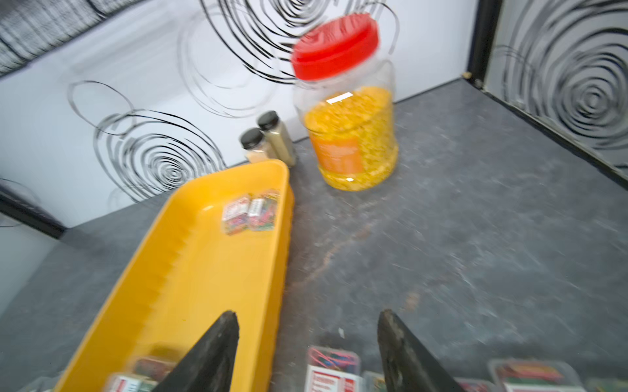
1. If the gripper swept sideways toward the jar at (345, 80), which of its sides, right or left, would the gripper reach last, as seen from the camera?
Right
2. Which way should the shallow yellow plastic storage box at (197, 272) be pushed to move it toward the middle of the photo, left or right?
Right
